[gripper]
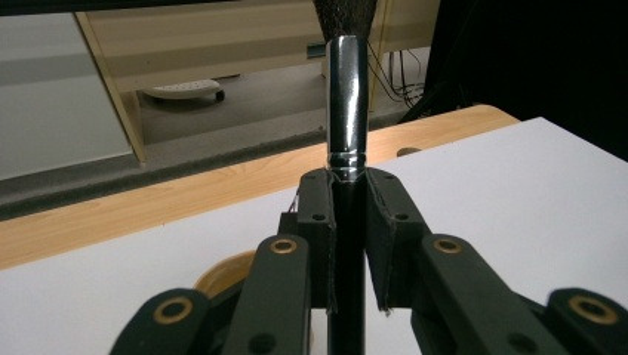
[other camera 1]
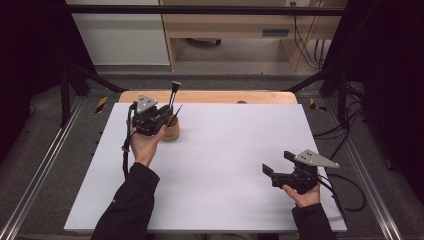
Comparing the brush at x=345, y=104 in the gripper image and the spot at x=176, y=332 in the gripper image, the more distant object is the brush at x=345, y=104 in the gripper image.
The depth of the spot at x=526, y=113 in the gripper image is 1179 mm.
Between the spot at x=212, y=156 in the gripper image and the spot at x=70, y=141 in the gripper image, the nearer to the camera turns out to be the spot at x=70, y=141 in the gripper image.
